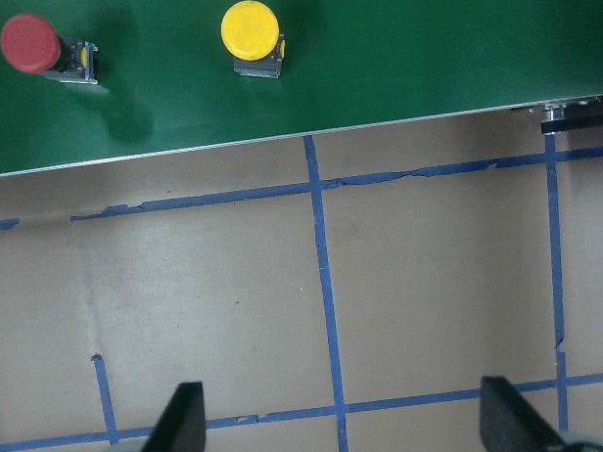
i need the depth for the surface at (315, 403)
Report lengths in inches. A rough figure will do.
19 in.
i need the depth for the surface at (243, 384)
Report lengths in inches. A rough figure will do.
19 in.
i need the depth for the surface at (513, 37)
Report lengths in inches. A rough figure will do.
14 in.
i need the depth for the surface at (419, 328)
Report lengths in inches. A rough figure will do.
19 in.
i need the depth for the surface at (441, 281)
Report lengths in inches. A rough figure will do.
18 in.
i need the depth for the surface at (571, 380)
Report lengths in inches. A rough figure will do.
19 in.
